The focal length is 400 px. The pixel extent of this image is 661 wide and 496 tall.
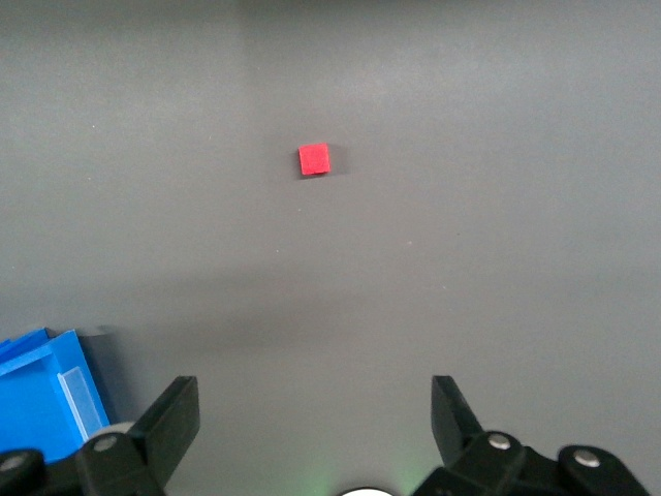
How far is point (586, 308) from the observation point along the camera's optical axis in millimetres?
595

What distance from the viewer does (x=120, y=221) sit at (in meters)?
0.552

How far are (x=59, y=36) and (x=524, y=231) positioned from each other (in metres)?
0.663

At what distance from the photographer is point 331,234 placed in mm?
562

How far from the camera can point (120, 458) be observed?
0.324 ft

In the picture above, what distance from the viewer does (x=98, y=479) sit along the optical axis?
88 mm

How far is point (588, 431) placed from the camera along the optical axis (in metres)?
0.645

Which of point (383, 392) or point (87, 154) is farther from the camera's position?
point (383, 392)

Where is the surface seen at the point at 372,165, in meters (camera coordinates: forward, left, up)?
(0.541, -0.053, 0.113)

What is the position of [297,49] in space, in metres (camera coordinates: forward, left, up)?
(0.504, 0.045, 0.254)

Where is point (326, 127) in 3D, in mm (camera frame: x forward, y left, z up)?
(528, 8, 161)

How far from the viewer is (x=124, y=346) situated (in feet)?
1.956

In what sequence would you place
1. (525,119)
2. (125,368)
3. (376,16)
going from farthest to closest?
(125,368)
(525,119)
(376,16)

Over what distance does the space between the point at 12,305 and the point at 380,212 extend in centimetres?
55.1

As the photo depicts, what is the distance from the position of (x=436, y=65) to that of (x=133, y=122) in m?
0.401

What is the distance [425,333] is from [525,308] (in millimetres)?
154

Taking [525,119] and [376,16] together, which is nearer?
[376,16]

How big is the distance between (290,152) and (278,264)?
0.156 metres

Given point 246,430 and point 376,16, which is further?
point 246,430

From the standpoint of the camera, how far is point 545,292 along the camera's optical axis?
0.588 m

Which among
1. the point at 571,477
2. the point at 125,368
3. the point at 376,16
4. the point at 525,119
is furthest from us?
the point at 125,368

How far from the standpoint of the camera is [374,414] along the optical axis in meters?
0.631

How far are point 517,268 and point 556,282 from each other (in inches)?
2.52
